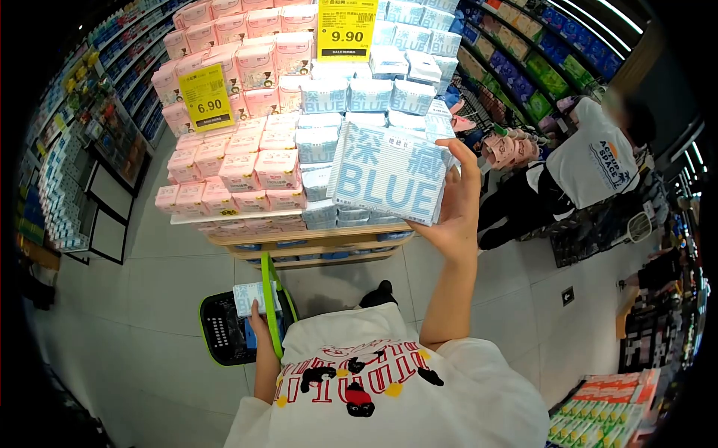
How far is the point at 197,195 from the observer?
52.8cm

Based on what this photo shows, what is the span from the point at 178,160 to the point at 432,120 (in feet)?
2.568

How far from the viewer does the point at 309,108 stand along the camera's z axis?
21.06 inches

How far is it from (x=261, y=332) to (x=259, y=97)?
2.064 feet

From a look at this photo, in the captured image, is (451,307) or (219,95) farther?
(219,95)

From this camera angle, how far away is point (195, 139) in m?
0.511

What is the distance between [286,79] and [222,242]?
692mm

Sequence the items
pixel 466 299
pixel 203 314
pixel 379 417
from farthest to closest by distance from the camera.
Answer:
pixel 203 314 → pixel 466 299 → pixel 379 417

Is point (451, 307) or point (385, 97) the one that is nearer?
point (451, 307)

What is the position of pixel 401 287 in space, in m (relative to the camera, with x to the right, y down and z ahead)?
(0.222, 0.407, 1.469)

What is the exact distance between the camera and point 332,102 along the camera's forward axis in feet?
1.735

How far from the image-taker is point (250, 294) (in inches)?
22.17

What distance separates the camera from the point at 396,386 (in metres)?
0.225

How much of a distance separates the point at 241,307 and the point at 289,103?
58.7 centimetres

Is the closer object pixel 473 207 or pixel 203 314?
pixel 473 207

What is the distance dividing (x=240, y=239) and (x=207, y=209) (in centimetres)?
31.6

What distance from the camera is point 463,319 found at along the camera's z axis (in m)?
0.345

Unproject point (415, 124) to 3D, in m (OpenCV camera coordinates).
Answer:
(0.133, -0.286, 0.595)

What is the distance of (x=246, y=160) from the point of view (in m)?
0.498

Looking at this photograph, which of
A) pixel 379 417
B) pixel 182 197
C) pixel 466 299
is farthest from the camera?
pixel 182 197

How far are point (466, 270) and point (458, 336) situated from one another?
15.6 centimetres

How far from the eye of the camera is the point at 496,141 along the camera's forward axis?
0.998m

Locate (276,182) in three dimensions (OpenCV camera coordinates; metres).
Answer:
(-0.223, -0.105, 0.528)
